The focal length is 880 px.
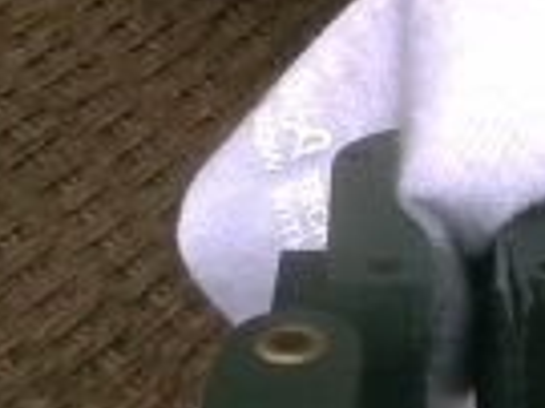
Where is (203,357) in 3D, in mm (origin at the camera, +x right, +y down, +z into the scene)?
(-21, 48, 286)

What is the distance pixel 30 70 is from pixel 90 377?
106mm

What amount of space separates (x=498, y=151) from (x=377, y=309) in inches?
0.95

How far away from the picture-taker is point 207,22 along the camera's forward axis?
315 millimetres

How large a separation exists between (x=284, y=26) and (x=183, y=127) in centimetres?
5.3

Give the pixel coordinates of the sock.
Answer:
(506, 78)

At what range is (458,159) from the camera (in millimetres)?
91

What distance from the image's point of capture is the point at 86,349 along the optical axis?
0.284m

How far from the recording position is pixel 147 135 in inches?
11.90

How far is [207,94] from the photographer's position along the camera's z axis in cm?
30.8

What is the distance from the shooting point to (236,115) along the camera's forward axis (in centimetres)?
30.7

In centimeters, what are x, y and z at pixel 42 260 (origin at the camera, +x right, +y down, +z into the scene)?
(-7.3, 1.8, 29.1)

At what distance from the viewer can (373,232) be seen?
0.281ft

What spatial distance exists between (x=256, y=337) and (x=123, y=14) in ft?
0.850

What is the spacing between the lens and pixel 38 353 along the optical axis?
283 mm
